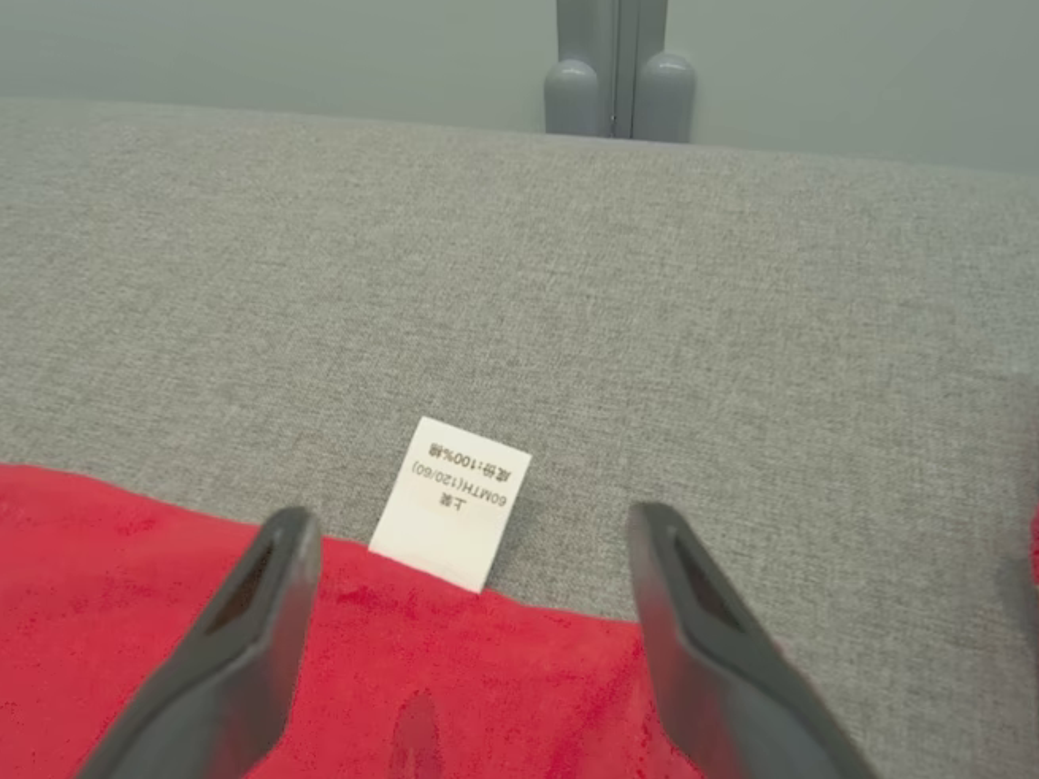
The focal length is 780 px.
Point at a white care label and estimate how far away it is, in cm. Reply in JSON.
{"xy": [448, 510], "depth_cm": 16.1}
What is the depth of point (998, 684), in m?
0.143
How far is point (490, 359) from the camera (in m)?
0.205
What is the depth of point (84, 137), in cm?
31.3
